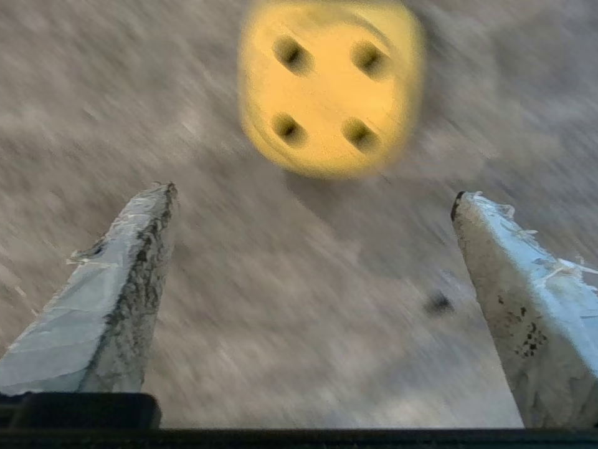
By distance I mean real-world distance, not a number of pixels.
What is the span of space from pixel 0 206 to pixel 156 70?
0.404ft

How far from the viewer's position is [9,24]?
0.545ft

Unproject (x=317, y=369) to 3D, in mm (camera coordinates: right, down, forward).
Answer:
(11, 92, 256)

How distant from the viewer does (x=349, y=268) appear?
0.708 feet

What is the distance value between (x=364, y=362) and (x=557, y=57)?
0.184 meters

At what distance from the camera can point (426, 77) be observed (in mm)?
166

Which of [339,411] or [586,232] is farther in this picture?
[339,411]

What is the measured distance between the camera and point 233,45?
16.5cm

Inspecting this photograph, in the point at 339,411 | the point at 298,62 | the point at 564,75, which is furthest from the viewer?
the point at 339,411

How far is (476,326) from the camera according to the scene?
228mm

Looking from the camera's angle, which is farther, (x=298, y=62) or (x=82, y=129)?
(x=82, y=129)

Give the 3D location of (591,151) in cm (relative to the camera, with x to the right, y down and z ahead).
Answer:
(12.5, -3.1, 17.6)

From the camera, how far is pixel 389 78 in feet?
0.394

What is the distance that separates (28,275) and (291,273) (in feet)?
0.527

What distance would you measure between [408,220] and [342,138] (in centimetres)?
8.3

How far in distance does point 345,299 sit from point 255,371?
8.5cm

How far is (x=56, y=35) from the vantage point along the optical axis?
167 millimetres

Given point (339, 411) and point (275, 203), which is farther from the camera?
point (339, 411)

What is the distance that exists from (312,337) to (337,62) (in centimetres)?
16.9

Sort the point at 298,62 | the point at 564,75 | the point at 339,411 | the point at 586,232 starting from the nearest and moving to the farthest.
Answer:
1. the point at 298,62
2. the point at 564,75
3. the point at 586,232
4. the point at 339,411

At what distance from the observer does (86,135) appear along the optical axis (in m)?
0.189

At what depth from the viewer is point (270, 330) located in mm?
242

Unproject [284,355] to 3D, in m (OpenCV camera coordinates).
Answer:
(-0.009, 0.082, 0.251)
